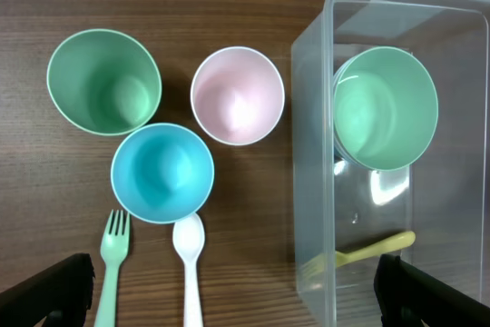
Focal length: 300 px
> If the camera image is displayed rotated a half-turn, which side, right or left, would the green cup located at (x=385, y=91) be on relative to the blue cup located at (x=163, y=167)?
Left
> Sweeping your eyes across the image from right to left, which do you reach first, the pink cup located at (x=238, y=94) or the green cup located at (x=385, y=91)?
The green cup
